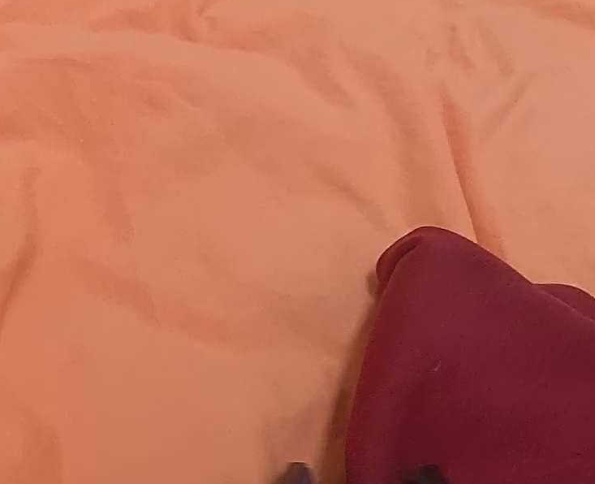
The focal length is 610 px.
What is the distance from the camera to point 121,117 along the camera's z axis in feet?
0.820

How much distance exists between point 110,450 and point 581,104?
343mm

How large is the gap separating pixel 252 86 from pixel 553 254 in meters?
0.159

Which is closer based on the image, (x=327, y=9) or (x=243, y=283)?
(x=243, y=283)

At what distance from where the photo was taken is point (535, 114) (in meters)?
0.334

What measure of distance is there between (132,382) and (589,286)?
203 mm

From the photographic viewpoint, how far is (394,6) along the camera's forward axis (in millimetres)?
373

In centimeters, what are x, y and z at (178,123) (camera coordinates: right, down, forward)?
(-5.1, -5.1, 25.4)

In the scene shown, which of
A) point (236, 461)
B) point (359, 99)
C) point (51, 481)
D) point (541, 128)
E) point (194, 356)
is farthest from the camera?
point (541, 128)

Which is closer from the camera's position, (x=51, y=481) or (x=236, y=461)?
(x=51, y=481)

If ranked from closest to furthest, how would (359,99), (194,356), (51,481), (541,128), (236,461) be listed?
(51,481), (236,461), (194,356), (359,99), (541,128)

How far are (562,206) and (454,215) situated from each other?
70mm

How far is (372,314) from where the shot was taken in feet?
0.718

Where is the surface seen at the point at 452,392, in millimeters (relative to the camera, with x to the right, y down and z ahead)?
(48, 46, 180)

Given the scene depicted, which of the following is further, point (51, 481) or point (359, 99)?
point (359, 99)

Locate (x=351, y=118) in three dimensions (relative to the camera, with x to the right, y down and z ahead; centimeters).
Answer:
(2.4, -5.8, 28.0)

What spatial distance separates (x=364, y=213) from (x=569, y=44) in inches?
11.14

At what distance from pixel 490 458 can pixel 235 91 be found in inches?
7.53

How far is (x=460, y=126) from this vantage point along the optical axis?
0.988 feet

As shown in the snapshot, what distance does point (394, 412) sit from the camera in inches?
6.61

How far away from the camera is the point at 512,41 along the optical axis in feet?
1.284

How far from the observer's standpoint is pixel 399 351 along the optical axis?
184 millimetres

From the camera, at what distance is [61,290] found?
0.642 ft
